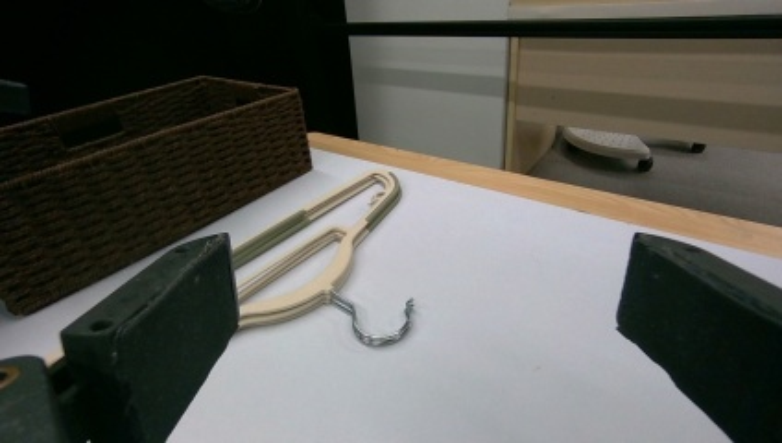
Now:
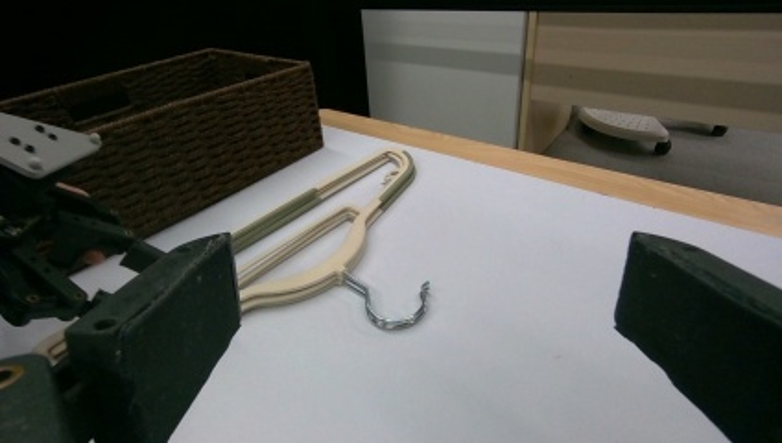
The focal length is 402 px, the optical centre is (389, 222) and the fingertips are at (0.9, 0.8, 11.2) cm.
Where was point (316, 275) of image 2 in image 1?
[304, 294]
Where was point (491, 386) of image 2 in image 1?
[475, 398]
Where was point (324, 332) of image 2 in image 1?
[312, 350]
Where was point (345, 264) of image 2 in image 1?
[333, 283]
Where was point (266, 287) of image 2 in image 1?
[255, 307]
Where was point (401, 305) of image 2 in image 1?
[386, 322]
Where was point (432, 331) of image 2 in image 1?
[417, 346]
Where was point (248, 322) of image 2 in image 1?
[236, 341]
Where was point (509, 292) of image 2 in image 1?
[492, 307]
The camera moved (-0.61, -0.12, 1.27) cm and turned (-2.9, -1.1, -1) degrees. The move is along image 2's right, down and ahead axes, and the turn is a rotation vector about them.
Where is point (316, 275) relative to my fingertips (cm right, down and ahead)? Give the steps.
Match in image 1: (304, 294)
Lens distortion: small
Without the rotation = (304, 294) rotated by (2.9, 1.1, 1) degrees = (312, 272)
Disparity in x = 312 - 316 = -4 px, too small to triangulate
Estimated depth ≈ 34.7 cm
Right of the camera = (x - centre x) × depth / focal length = (316 - 389) × 34.7 / 402 = -6.3 cm
Down from the camera = (y - centre y) × depth / focal length = (275 - 222) × 34.7 / 402 = 4.6 cm
From the fingertips = (right, down, depth) - fingertips = (-6.3, 4.6, 34.7) - (0.9, 0.8, 11.2) = (-7.2, 3.8, 23.5) cm
Between the fingers? no
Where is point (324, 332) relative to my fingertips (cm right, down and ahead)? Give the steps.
Match in image 1: (312, 350)
Lens distortion: small
Without the rotation = (312, 350) rotated by (2.9, 1.1, 1) degrees = (319, 326)
Disparity in y = 326 - 332 = -6 px, too small to triangulate
Estimated depth ≈ 30.5 cm
Right of the camera = (x - centre x) × depth / focal length = (324 - 389) × 30.5 / 402 = -4.9 cm
Down from the camera = (y - centre y) × depth / focal length = (332 - 222) × 30.5 / 402 = 8.3 cm
From the fingertips = (right, down, depth) - fingertips = (-4.9, 8.3, 30.5) - (0.9, 0.8, 11.2) = (-5.8, 7.5, 19.3) cm
Between the fingers? no
